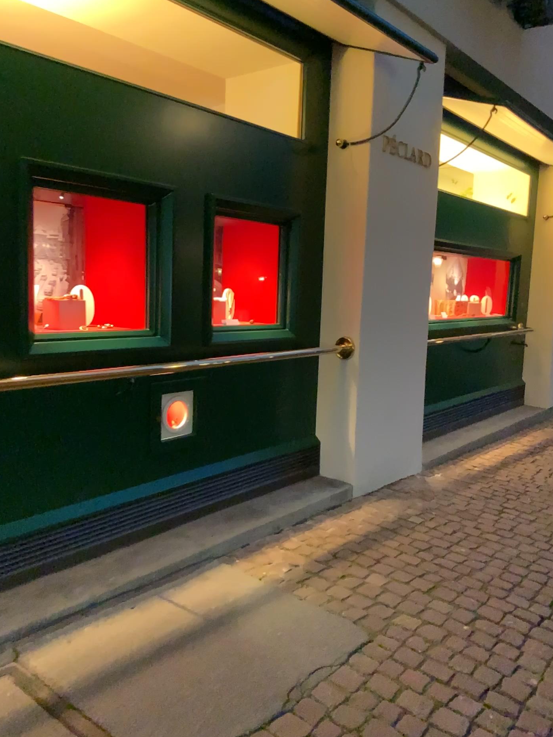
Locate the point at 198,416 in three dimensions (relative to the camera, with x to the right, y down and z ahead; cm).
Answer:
(-42, 26, 340)

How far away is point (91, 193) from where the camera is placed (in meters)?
2.73

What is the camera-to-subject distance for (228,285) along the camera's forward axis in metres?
4.09

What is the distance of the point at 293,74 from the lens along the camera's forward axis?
390 centimetres

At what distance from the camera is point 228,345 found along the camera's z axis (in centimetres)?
356

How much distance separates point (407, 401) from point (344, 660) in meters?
2.62

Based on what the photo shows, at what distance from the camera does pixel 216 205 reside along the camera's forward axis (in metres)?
3.34

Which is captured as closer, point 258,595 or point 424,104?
point 258,595

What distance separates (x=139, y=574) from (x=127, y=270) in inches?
59.4

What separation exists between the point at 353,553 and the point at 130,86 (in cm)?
254

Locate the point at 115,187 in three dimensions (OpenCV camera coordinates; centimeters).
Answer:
(-73, -82, 281)

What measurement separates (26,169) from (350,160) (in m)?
2.12

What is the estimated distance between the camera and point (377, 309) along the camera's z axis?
418cm

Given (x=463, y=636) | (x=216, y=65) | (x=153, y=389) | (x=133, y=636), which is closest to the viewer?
(x=133, y=636)

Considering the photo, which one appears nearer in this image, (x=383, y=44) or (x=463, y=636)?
(x=463, y=636)

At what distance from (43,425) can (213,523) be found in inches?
44.2

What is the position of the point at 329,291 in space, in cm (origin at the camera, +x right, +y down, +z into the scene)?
(35, -51, 415)

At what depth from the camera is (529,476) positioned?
4.83m

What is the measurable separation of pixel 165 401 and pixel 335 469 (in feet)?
4.91

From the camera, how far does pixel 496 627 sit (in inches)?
103

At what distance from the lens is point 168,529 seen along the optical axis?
10.5ft

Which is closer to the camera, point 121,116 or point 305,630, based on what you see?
point 305,630

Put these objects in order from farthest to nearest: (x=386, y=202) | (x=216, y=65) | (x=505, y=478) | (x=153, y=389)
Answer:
(x=505, y=478) → (x=386, y=202) → (x=216, y=65) → (x=153, y=389)
